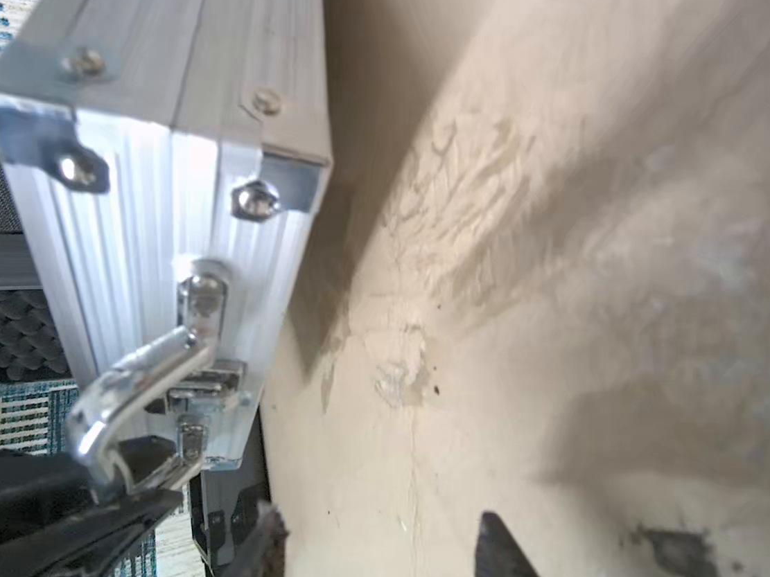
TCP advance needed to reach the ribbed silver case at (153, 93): 1.5in
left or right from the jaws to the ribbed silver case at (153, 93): left
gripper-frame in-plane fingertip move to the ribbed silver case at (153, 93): 1.9in to the left / 3.0in up
